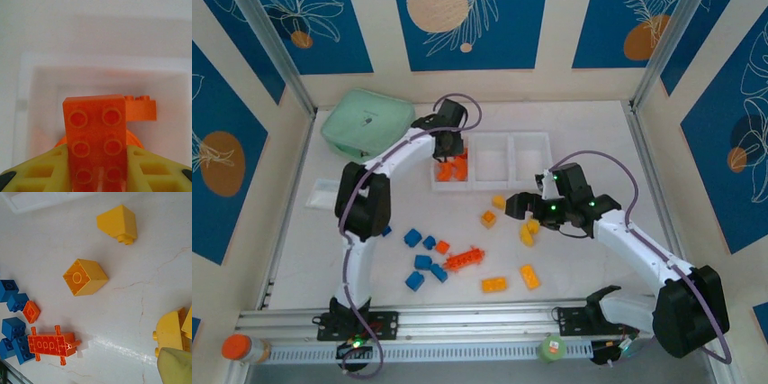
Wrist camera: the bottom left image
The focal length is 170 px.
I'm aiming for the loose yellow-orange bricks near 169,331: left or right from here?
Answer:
right
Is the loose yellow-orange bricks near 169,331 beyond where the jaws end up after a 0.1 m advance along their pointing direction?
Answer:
No.
